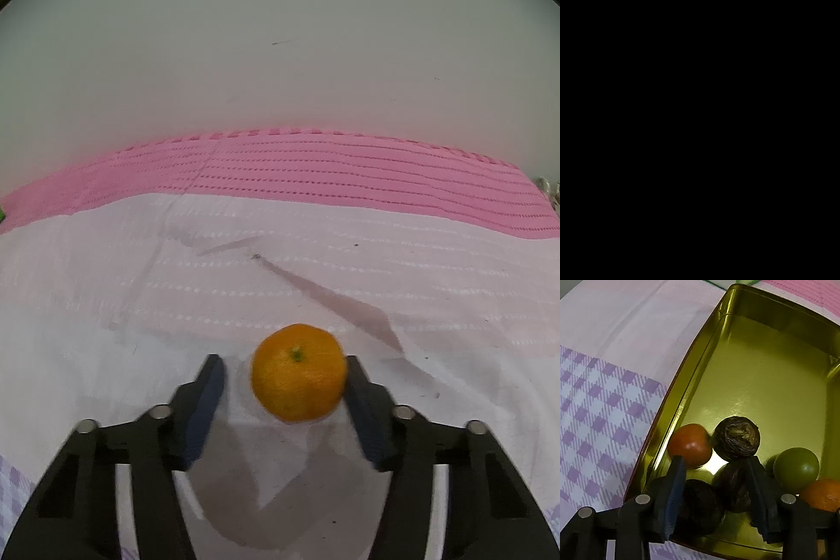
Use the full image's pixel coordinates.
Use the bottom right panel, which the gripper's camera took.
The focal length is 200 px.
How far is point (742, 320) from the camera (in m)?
0.224
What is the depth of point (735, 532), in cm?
13.8
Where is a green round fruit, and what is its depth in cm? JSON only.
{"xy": [797, 469], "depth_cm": 13.4}
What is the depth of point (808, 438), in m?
0.177
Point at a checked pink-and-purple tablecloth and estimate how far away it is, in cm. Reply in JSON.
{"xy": [565, 397], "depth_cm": 16.2}
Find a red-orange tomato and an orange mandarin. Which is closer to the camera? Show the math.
Red-orange tomato: pixel (690, 445), depth ≈ 13.7 cm
Orange mandarin: pixel (825, 494), depth ≈ 10.8 cm
Comparison: 10.8 < 13.7
Closer to the camera: orange mandarin
